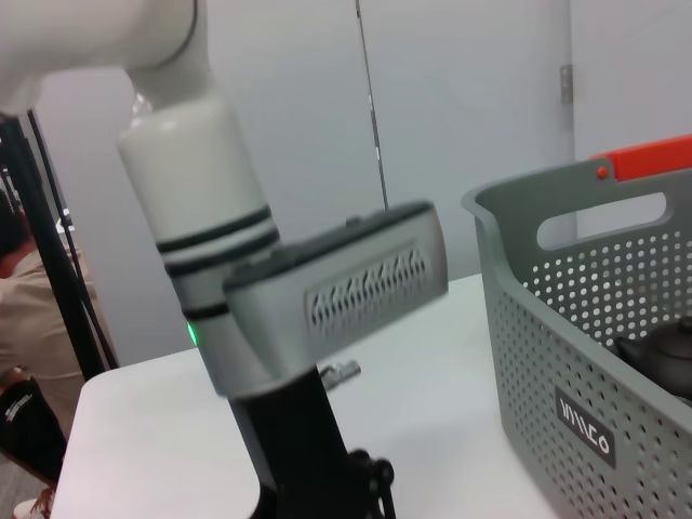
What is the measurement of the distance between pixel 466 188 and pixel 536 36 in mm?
192

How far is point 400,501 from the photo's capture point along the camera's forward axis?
46.7cm

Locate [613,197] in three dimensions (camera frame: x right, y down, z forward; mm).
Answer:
(197, -50, 498)

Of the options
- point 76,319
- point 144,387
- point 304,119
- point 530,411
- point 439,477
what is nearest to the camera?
point 530,411

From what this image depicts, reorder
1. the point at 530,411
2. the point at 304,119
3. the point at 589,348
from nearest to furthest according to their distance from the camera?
the point at 589,348
the point at 530,411
the point at 304,119

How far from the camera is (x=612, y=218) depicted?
0.76m

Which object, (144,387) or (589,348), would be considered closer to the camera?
(589,348)

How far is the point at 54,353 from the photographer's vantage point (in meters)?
1.36

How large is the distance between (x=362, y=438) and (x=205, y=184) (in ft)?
1.02

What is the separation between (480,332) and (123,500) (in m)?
0.36

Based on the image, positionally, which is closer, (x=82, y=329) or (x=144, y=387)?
(x=144, y=387)

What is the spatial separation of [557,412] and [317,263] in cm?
18.0

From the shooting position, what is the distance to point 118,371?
71.1cm

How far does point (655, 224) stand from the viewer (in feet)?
1.68

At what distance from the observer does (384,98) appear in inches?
30.40

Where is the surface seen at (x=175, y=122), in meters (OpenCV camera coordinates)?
(-0.077, -0.061, 0.288)

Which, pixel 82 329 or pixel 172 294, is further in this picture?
pixel 82 329

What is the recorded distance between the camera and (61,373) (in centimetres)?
137.7

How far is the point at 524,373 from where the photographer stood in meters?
0.42

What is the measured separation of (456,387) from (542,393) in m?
0.19

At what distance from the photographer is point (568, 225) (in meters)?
0.85

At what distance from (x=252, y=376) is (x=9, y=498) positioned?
179.0 cm

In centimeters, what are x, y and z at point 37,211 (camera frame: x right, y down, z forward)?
(-47.6, -7.8, 99.8)
